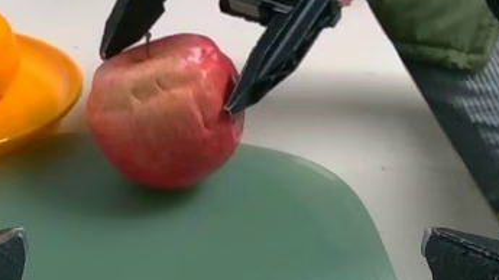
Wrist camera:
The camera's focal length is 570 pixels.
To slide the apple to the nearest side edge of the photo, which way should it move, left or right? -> Left.
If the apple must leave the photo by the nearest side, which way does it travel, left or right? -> Left.
